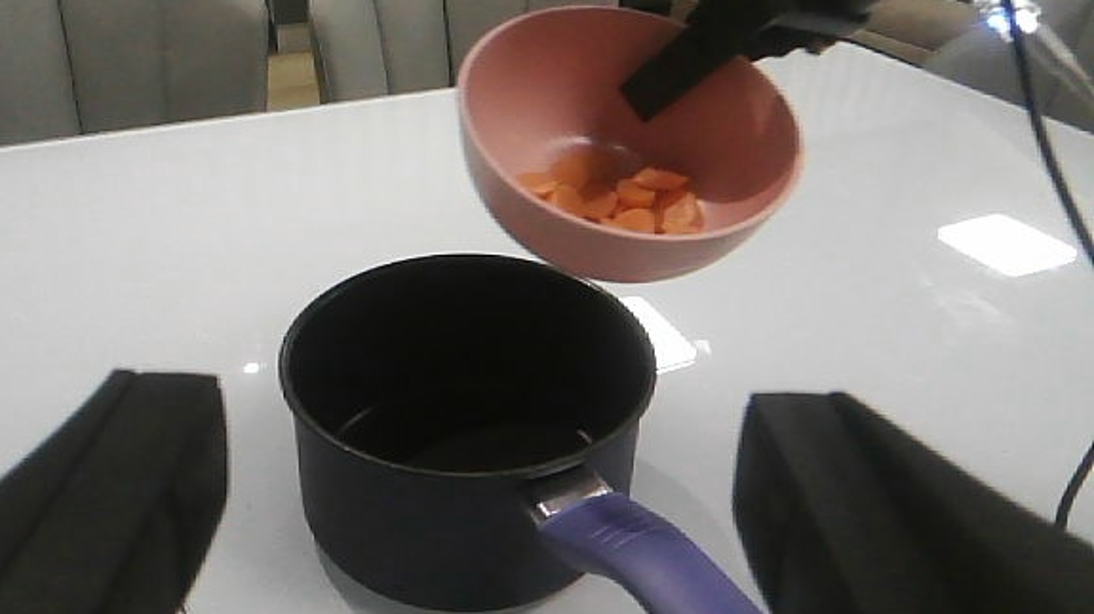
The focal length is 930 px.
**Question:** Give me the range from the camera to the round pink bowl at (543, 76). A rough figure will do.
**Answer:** 40 cm or so.

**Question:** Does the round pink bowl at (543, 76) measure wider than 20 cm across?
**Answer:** no

